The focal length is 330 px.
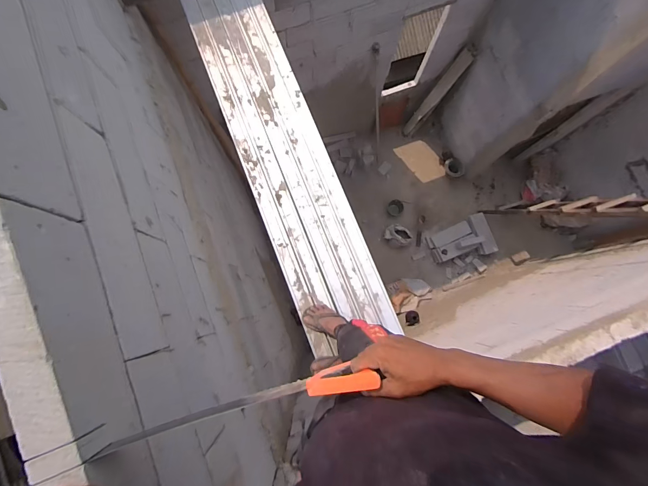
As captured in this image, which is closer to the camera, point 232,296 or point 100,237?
point 100,237

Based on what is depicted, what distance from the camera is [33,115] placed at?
2.193 feet

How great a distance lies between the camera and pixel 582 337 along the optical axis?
5.007ft

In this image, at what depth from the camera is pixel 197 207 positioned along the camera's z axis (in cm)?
177.2

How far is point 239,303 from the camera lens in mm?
1844

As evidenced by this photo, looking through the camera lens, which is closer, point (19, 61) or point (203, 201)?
point (19, 61)

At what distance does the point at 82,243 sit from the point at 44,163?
16.7cm

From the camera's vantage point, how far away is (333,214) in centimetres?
159.6

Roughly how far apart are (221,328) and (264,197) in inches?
24.99

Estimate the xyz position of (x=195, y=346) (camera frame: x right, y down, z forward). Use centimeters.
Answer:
(-39.8, 31.9, 102.4)

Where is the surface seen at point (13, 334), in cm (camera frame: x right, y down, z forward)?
(-44.2, 13.0, 47.2)

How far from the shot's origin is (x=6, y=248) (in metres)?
0.496

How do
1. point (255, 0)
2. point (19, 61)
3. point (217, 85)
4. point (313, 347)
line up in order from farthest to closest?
point (255, 0), point (217, 85), point (313, 347), point (19, 61)

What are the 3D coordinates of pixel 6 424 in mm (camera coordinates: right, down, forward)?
(-443, 253, 463)

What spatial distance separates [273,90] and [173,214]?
0.863m

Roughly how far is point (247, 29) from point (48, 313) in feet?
5.814

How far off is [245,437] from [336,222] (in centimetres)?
94.5

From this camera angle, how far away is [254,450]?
115.7 cm

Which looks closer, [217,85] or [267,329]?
[217,85]

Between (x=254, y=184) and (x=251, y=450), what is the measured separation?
1.101 metres

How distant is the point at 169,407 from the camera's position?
0.756 m

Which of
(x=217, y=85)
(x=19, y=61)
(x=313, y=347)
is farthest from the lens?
(x=217, y=85)

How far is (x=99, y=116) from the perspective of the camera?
0.973m
